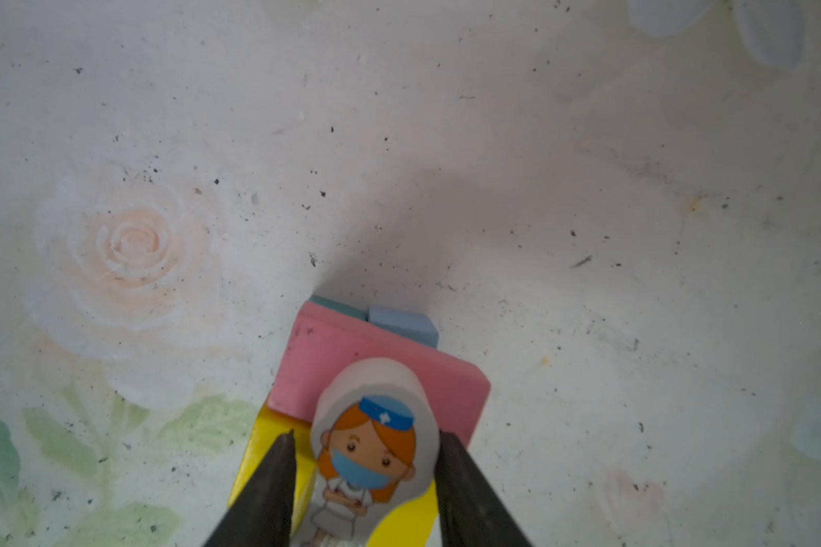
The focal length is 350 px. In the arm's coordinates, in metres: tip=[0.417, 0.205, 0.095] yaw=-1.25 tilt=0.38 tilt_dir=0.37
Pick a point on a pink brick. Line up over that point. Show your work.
Pink brick: at (363, 351)
Spot straight below the gripper: (362, 453)
Gap right in the picture ≈ 0.000 m
Gap up in the picture ≈ 0.023 m
Picture right, in the arm's axes = (cos(yaw), sin(yaw)) = (cos(-1.25), sin(-1.25)) = (0.315, -0.949)
Picture up, in the arm's axes = (-sin(yaw), cos(yaw)) = (0.949, 0.315)
Move = gap right * picture right + gap up * picture up = 0.000 * (0.315, -0.949) + 0.023 * (0.949, 0.315) = (0.022, 0.007) m
Target = tip + move = (0.417, 0.205) + (0.022, 0.007) = (0.439, 0.212) m
Distance to move = sqrt(0.022^2 + 0.007^2) = 0.023 m
Lined up before moving (within 0.02 m)? 0.023 >= 0.02, so no
